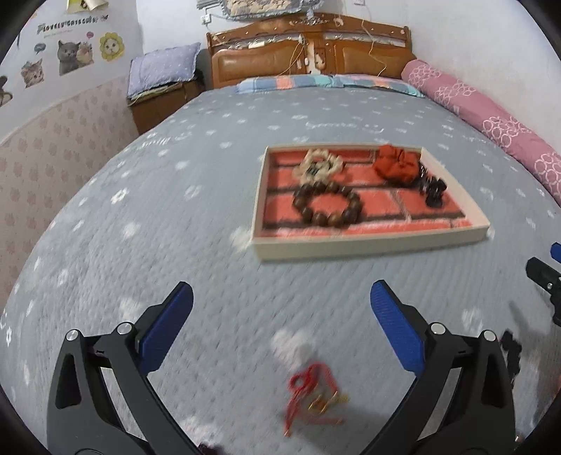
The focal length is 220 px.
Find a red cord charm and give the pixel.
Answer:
(312,392)

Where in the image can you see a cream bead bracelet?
(317,168)

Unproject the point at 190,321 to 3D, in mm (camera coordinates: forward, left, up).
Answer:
(191, 91, -100)

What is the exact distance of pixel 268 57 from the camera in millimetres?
1348

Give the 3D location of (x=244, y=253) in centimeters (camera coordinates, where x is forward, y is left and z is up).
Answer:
(25.4, 4.3, -3.6)

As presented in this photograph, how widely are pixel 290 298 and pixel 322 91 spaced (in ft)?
3.850

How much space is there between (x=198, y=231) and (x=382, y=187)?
0.290 meters

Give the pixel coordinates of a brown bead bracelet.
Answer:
[328,207]

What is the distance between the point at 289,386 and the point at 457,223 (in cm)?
31.2

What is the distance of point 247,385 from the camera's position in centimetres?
14.4

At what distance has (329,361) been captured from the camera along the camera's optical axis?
0.510 feet

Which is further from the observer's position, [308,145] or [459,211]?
[308,145]

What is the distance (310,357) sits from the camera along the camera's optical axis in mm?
161

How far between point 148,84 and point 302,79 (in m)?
1.249

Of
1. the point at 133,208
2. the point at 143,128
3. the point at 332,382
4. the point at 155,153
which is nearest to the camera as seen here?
the point at 332,382

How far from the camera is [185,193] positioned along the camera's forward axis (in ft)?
1.192

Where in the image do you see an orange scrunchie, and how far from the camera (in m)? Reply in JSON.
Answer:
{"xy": [396, 165], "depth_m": 0.300}

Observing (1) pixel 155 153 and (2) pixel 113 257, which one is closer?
(2) pixel 113 257

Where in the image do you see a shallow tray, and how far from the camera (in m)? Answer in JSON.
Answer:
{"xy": [368, 247], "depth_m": 0.221}

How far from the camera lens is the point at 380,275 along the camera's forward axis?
21.3 centimetres

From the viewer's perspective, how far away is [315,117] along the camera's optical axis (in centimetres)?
63.8

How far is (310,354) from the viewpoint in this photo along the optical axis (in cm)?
16.3
